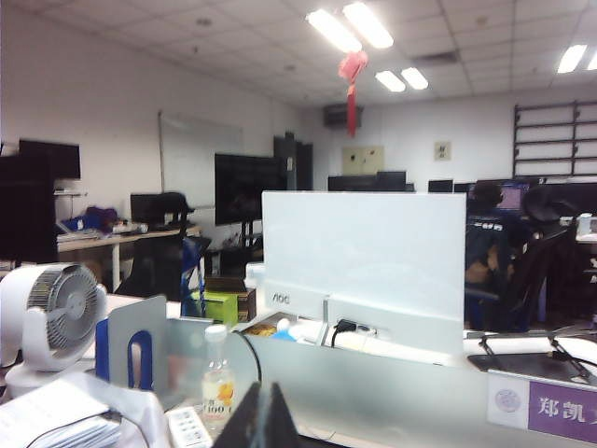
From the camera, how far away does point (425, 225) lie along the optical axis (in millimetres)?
854

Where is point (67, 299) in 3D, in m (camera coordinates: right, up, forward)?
(-0.547, -0.177, 0.988)

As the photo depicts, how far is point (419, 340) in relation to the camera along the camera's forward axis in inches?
34.33

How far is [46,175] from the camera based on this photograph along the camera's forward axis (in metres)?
1.35

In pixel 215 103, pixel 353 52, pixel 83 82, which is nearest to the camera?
pixel 83 82

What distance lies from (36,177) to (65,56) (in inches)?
136.23

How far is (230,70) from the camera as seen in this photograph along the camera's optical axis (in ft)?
18.19

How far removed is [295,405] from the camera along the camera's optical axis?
0.87 metres

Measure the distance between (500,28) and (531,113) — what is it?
80.23 inches

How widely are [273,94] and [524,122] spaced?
3.69 metres

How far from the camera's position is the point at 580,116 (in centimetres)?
587.4

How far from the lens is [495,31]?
4.56 m

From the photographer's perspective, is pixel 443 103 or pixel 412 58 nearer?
pixel 412 58

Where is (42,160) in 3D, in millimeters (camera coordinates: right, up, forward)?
(-835, 200, 1362)

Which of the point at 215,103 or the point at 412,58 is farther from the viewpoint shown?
the point at 215,103

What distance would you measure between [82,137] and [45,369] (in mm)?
3858

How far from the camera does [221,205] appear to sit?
4.77m

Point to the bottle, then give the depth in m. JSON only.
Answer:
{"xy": [219, 383], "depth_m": 0.811}
